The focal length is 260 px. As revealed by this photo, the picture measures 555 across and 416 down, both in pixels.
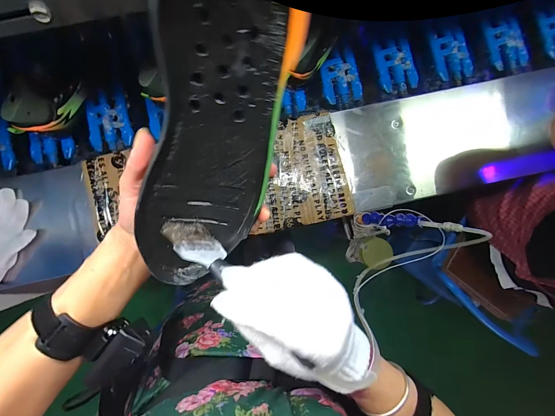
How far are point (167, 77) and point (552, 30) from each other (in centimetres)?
97.0

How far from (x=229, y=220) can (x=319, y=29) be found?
0.44 metres

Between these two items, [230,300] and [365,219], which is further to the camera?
[365,219]

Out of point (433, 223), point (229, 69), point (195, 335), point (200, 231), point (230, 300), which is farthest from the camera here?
point (433, 223)

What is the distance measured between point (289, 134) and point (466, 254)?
0.72 metres

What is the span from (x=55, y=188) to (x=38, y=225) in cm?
8.9

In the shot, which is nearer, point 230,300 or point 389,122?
point 230,300

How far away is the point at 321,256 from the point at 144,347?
1.12 meters

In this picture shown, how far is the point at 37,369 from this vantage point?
9.20 inches

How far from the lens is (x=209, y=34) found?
160 mm

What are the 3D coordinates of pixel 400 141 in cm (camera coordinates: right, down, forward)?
(28.1, -15.2, 59.5)

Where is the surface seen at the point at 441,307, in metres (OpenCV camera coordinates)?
(0.753, 0.459, 1.195)

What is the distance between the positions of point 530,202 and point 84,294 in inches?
36.99

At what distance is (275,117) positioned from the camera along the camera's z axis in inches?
7.53

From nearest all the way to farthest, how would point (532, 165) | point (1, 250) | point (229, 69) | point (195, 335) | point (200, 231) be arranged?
point (229, 69), point (200, 231), point (195, 335), point (1, 250), point (532, 165)

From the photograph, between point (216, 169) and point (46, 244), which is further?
point (46, 244)

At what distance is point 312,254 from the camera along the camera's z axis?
133.6cm

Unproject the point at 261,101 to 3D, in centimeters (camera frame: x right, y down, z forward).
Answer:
(-1.2, -7.7, 18.9)

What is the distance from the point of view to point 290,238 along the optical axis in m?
1.37

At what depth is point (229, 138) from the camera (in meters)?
0.20

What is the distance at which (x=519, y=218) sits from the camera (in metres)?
0.67

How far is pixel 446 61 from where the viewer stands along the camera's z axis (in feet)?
2.14

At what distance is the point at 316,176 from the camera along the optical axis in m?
0.59
